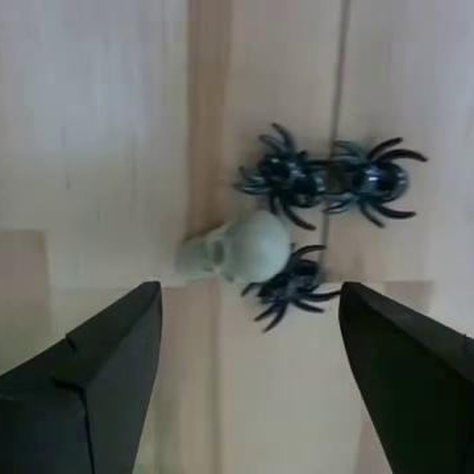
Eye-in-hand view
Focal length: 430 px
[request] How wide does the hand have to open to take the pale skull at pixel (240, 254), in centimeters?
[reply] 1.8 centimetres
